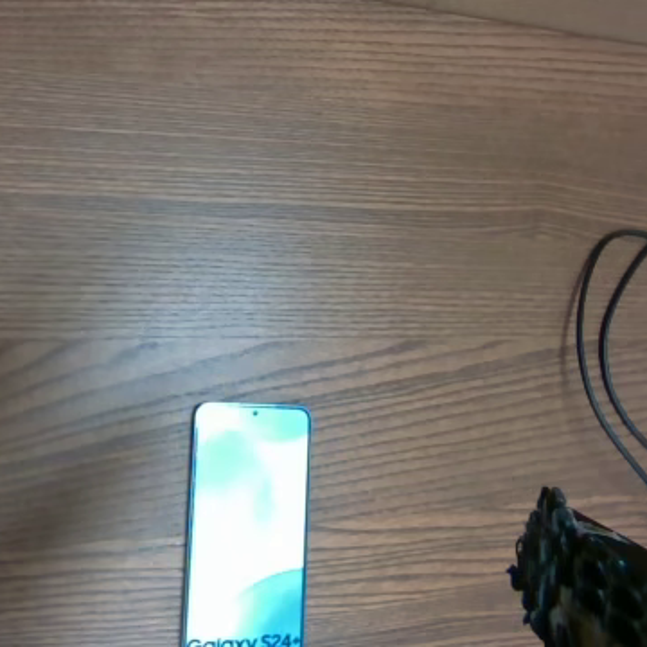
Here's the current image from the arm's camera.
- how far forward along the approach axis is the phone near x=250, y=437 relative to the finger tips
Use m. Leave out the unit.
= 0.226
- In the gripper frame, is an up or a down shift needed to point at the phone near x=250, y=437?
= down
